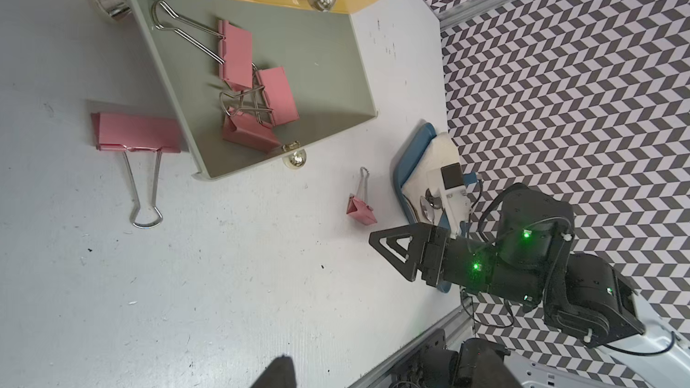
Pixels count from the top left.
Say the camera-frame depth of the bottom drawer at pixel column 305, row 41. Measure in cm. 33.5
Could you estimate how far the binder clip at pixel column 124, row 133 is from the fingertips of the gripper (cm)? 24.1
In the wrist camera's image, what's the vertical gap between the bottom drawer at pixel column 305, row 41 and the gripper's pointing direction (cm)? up 6.8
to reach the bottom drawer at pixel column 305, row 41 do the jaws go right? No.
